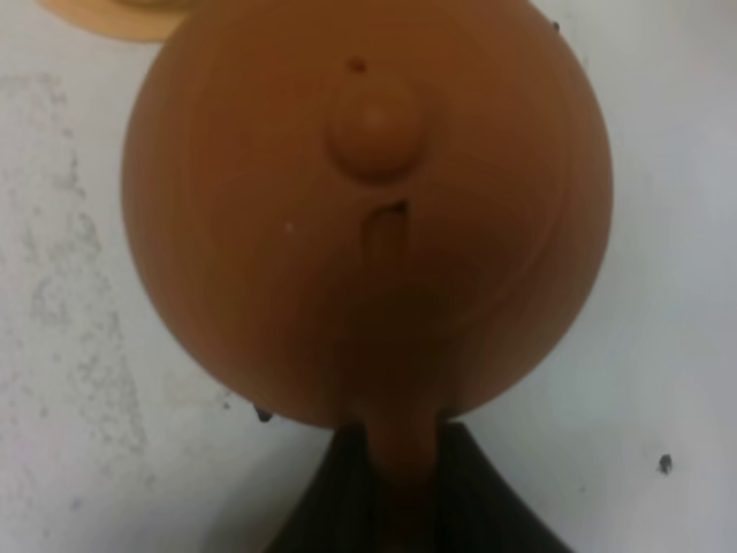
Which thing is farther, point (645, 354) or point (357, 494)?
point (645, 354)

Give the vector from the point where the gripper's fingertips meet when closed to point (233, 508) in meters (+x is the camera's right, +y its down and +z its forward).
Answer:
(-0.041, 0.035, 0.077)

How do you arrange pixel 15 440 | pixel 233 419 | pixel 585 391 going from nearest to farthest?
pixel 15 440 → pixel 233 419 → pixel 585 391

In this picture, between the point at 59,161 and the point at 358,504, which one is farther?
the point at 59,161

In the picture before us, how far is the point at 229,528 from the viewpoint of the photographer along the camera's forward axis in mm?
196

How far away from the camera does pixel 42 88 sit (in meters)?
0.18

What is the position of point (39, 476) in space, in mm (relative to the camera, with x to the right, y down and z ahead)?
(-82, 49, 176)

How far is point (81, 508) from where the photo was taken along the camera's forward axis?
179 millimetres

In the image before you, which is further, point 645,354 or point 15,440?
point 645,354

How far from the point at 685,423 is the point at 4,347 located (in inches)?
9.67

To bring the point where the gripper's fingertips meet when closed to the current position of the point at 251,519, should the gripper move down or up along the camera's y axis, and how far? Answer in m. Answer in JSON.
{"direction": "down", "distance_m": 0.038}

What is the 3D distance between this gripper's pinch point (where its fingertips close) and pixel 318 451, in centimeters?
9.3

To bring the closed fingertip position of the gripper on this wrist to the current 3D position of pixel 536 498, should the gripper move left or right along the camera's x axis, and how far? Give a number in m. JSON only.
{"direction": "right", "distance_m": 0.055}

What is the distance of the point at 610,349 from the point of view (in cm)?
26.6

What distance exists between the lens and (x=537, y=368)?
24.9 centimetres

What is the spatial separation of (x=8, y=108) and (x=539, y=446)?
194 mm

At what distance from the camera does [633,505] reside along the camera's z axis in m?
0.27

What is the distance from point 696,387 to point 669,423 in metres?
0.02

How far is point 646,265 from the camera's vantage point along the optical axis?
0.28 m

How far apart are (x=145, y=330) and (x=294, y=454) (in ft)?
0.18

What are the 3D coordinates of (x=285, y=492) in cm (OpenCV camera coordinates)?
(-2.5, 6.2, 20.4)

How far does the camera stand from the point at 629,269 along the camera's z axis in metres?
0.27

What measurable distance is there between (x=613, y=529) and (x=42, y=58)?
0.797 feet

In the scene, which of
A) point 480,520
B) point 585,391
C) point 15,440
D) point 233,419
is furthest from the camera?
point 585,391

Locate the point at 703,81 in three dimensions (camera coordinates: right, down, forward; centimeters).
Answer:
(13.9, -8.2, 29.8)

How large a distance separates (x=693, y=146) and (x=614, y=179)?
0.05m

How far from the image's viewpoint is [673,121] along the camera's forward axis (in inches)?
11.33
